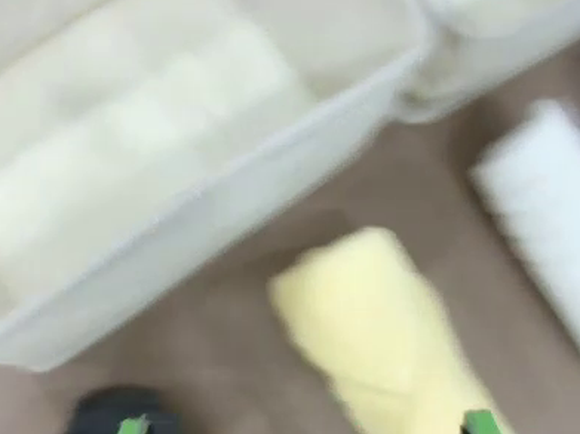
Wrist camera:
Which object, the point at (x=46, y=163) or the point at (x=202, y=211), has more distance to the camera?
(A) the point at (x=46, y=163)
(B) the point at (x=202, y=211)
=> A
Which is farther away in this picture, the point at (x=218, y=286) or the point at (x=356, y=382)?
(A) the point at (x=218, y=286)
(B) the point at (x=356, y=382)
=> A
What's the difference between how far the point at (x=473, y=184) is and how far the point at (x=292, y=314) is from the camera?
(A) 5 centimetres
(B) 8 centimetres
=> B
